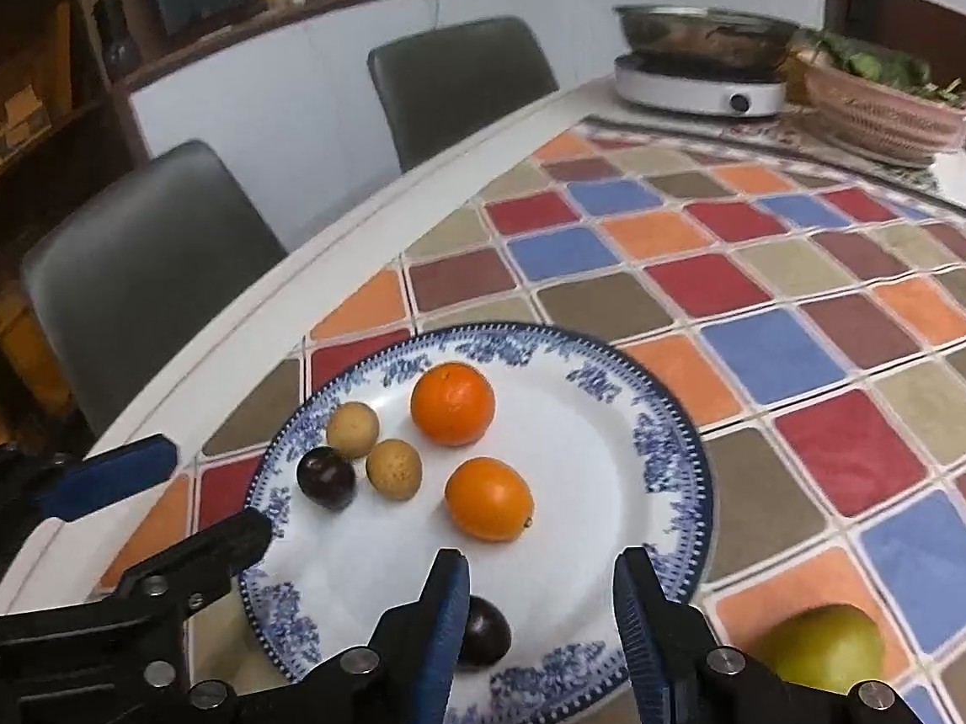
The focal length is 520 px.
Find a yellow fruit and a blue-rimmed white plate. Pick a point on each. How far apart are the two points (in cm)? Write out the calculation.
Yellow fruit: pixel (395, 462), depth ≈ 22.1 cm
Blue-rimmed white plate: pixel (610, 458), depth ≈ 23.5 cm
Gap across the image ≈ 9.5 cm
Depth gap = 23.5 - 22.1 = 1.4 cm
Total distance = √(gap across the image² + depth gap²) = √(9.5² + 1.4²) = 9.6 cm
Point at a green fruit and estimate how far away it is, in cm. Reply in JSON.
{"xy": [829, 648], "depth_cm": 12.9}
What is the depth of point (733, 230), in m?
0.369
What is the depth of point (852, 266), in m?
0.332
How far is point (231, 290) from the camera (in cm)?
65.6
